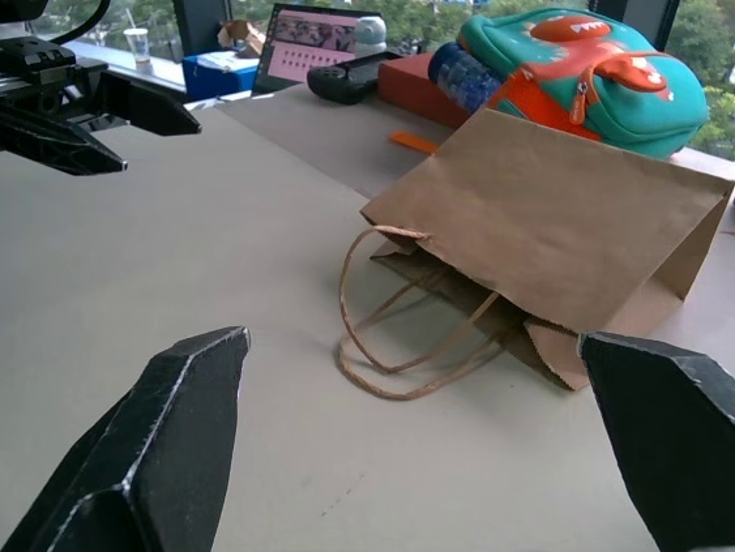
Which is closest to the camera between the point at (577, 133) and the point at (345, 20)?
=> The point at (577, 133).
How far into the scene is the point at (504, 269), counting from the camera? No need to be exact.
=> 33 centimetres.
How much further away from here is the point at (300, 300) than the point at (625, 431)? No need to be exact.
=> 29 centimetres.
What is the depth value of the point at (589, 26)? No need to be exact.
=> 55 centimetres.
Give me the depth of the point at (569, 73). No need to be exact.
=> 48 centimetres.
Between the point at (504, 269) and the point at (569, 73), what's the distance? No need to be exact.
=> 25 centimetres.
